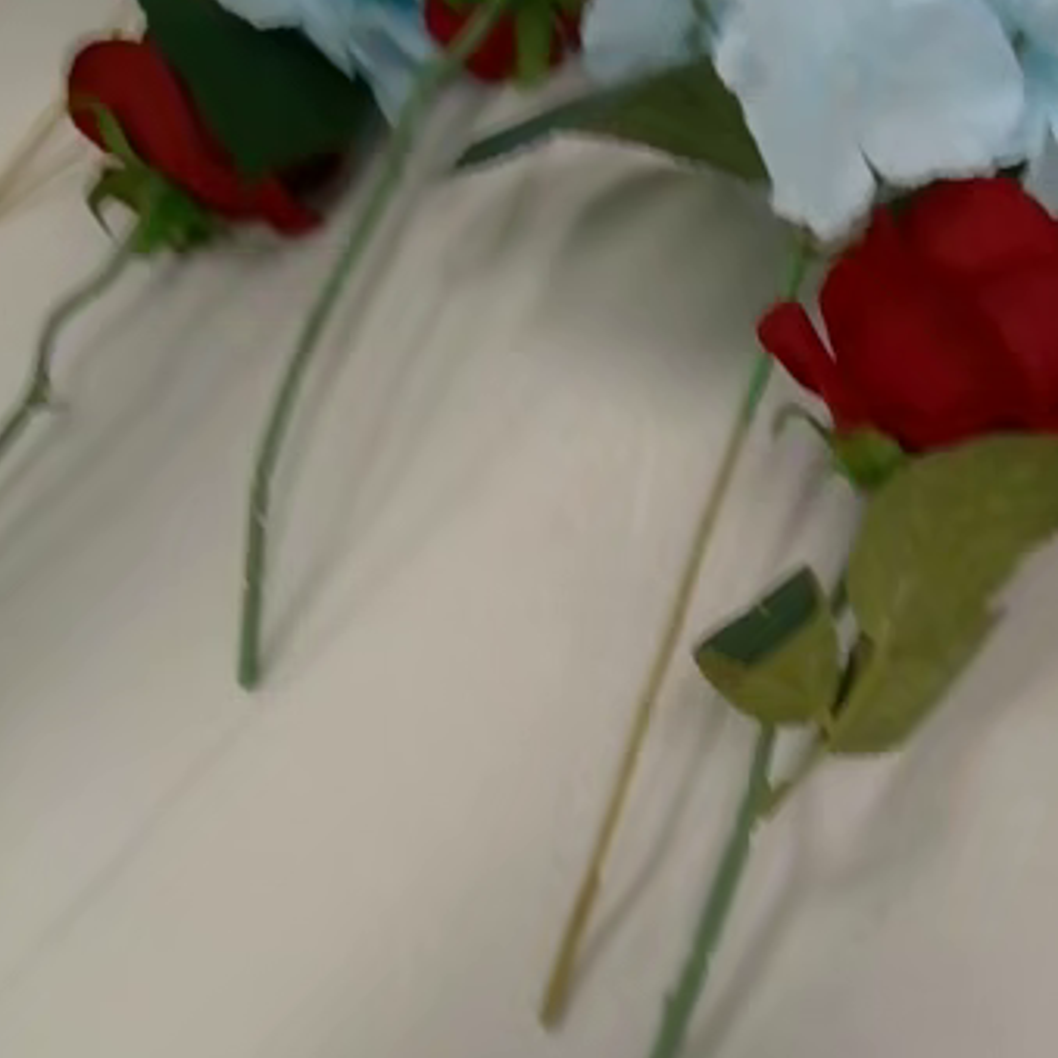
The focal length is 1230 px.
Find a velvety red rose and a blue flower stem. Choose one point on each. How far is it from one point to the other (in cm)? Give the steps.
Velvety red rose: pixel (981, 307), depth ≈ 25.4 cm
Blue flower stem: pixel (260, 507), depth ≈ 39.1 cm
Difference in the image plane ≈ 20.0 cm
Depth difference = 39.1 - 25.4 = 13.7 cm
Total distance = sqrt(difference in the image plane^2 + depth difference^2) = sqrt(20.0^2 + 13.7^2) = 24.2 cm
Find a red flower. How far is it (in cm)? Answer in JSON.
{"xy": [138, 92], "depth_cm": 39.7}
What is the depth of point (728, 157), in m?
0.363
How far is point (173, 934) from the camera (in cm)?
35.1
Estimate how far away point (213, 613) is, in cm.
38.8
